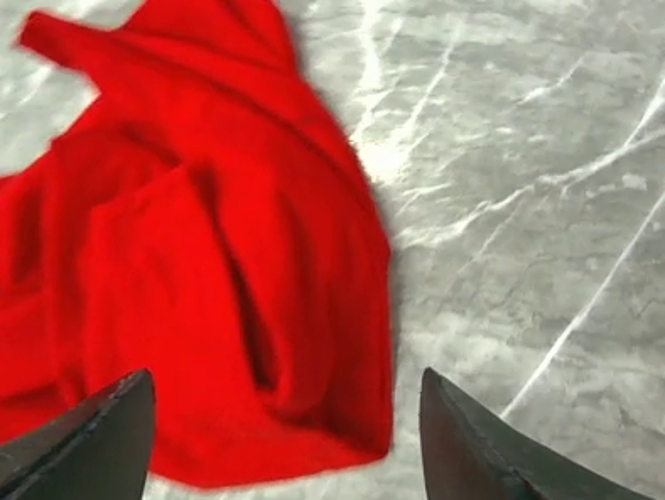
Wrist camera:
Would you say the surface at (395, 250) sits under 15 cm away from the camera? Return a boolean.
Answer: False
Camera-to-surface at (179, 385) range (centimetres)?
Answer: 25.2 cm.
What's the range from the camera to the surface at (567, 112) (centimetres)?
Answer: 26.1 cm.
Please tell me the depth of the surface at (17, 81) as seen from the camera. Give it in centimetres.
Answer: 31.6 cm.
The surface at (228, 103) to the surface at (179, 385), how far (centimetres)?
Answer: 11.3 cm.
From this vantage point, how far off is the surface at (228, 103) (centimetres)?
Answer: 26.7 cm.
Depth reading at the surface at (301, 431) (centimetres)?
Answer: 24.6 cm.
depth of the surface at (502, 296)
Give it in centimetres.
Answer: 26.8 cm.
